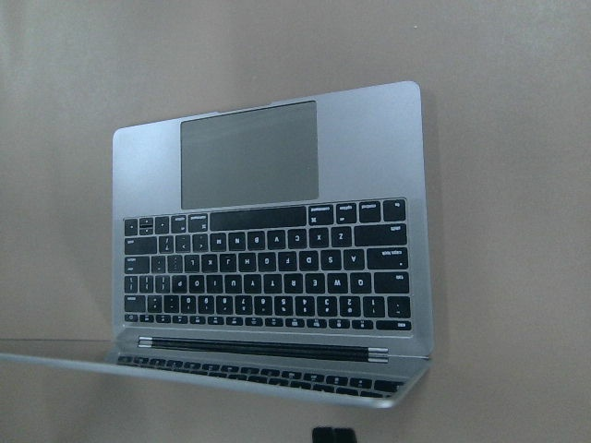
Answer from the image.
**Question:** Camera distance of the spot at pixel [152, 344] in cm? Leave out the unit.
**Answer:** 40.9

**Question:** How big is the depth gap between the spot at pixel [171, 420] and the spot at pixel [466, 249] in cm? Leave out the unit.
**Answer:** 8.4

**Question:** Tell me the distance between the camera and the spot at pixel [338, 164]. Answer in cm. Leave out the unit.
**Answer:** 35.1

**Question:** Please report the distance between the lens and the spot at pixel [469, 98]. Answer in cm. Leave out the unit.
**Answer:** 32.4

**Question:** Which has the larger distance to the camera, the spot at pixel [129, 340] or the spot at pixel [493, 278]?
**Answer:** spot at pixel [129, 340]

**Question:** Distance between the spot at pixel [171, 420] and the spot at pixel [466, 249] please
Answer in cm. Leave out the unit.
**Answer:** 30.8

